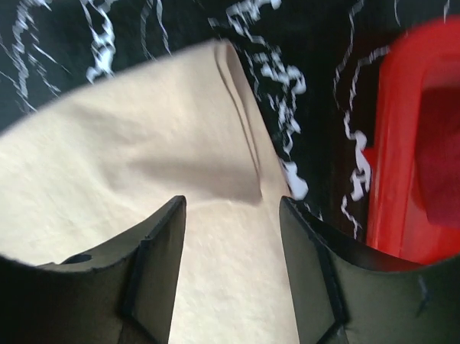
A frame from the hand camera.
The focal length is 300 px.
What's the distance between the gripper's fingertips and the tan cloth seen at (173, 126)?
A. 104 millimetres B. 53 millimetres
A.
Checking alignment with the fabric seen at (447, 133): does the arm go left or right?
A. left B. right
B.
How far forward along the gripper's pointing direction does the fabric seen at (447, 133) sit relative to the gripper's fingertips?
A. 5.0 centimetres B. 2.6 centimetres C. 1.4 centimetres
A.
